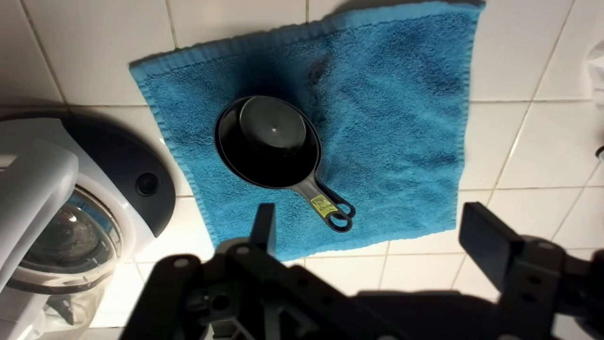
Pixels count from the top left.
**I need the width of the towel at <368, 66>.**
11 inches

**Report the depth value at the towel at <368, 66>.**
12 inches

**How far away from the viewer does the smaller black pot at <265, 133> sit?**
13 inches

